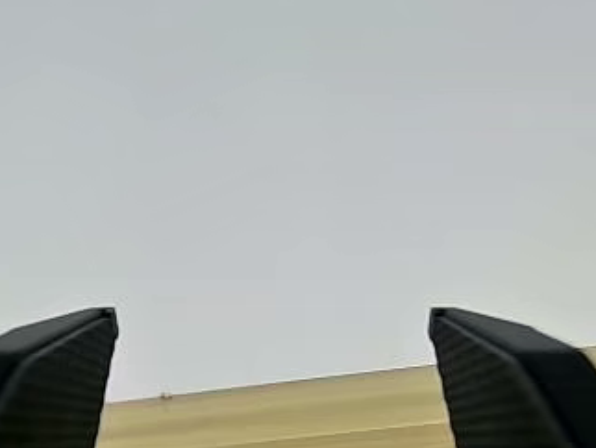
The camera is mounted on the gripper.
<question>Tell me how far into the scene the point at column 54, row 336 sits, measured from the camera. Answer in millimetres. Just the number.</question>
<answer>79</answer>
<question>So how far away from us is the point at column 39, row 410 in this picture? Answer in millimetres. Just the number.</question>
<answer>71</answer>
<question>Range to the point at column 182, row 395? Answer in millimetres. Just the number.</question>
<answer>759</answer>
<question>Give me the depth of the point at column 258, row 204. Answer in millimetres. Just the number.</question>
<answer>717</answer>
